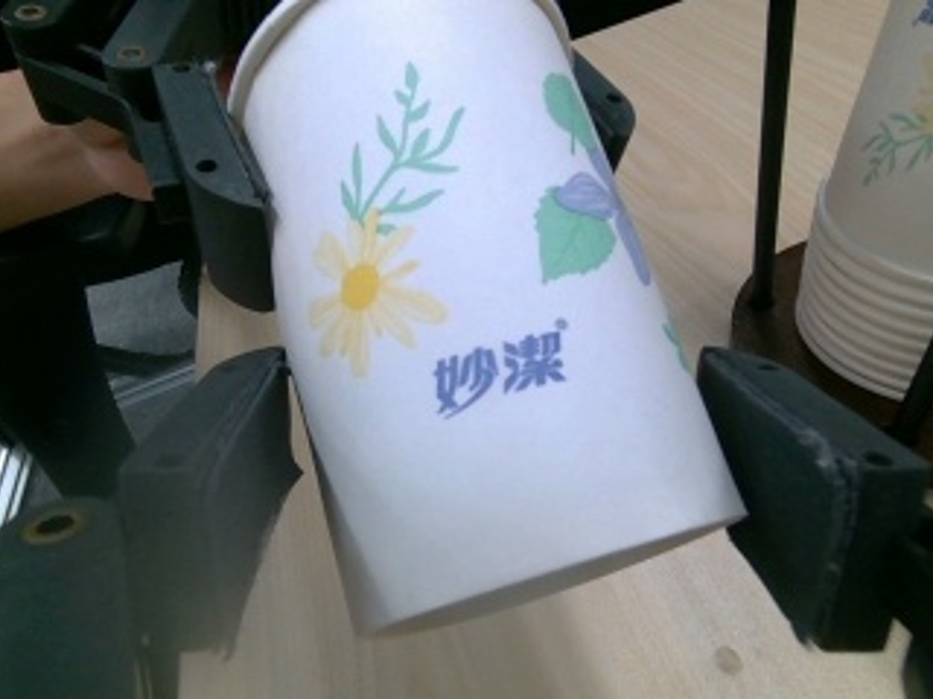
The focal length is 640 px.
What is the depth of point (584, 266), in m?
0.08
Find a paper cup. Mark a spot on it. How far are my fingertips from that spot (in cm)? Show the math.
Where the fingertips would meet: pixel (486, 385), depth ≈ 11.2 cm
Paper cup: pixel (517, 449), depth ≈ 7.0 cm
Ahead = object depth - fingertip depth = 7.0 - 11.2 = -4.2 cm
Right of the fingertips ≈ 0.0 cm
Down from the fingertips ≈ 0.5 cm
Total distance = √(ahead² + right² + down²) = √((-4.2)² + 0.0² + 0.5²) = 4.2 cm
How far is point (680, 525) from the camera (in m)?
0.07
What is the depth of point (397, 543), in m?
0.07
